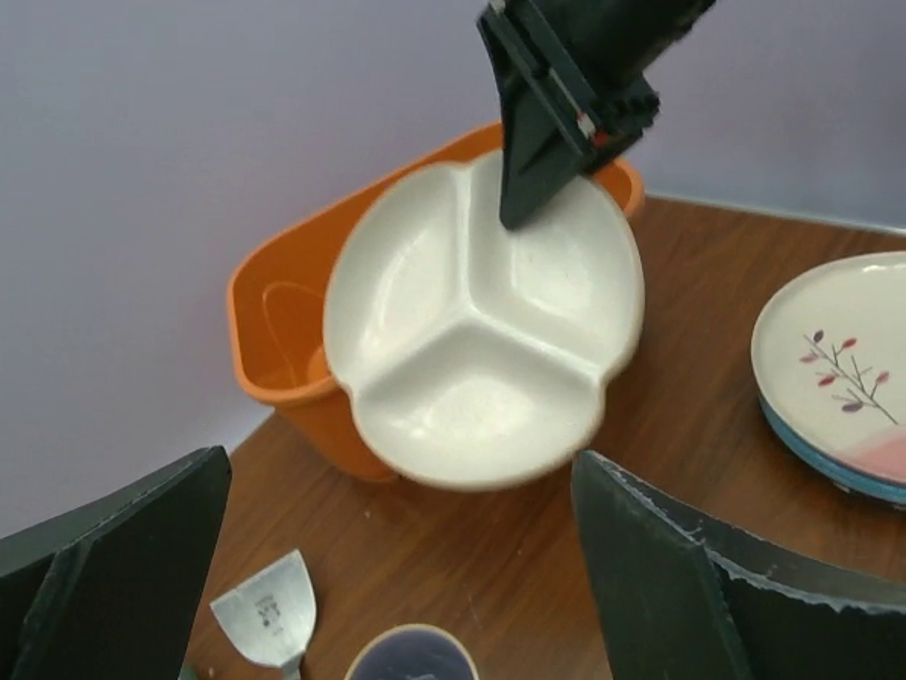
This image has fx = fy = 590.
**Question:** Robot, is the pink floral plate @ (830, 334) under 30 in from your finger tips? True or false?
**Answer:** true

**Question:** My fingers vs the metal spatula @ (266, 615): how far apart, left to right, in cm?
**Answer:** 13.3 cm to the left

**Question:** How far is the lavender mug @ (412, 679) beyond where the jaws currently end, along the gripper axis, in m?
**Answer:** approx. 0.023 m

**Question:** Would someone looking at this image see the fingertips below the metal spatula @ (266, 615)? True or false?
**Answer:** false

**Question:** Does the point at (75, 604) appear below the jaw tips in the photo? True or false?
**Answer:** true

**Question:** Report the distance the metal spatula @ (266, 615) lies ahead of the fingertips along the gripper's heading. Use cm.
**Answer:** approx. 10.0 cm

